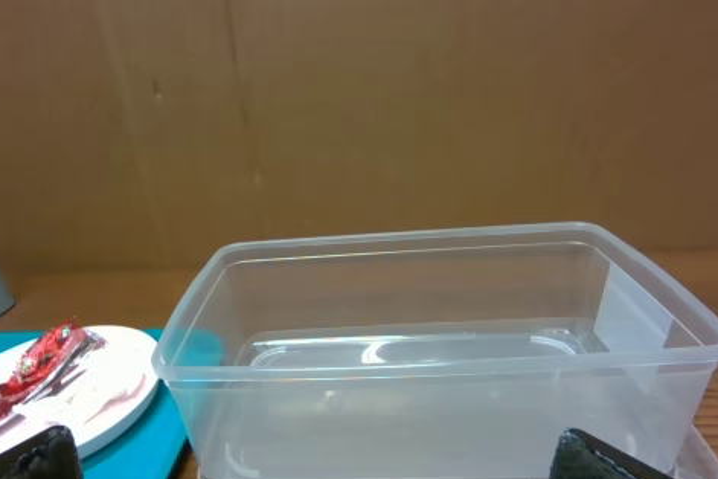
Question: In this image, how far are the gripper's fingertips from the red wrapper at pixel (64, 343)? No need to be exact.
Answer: 419 millimeters

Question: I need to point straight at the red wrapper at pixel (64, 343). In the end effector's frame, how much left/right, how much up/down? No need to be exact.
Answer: left: 227 millimeters, then down: 173 millimeters

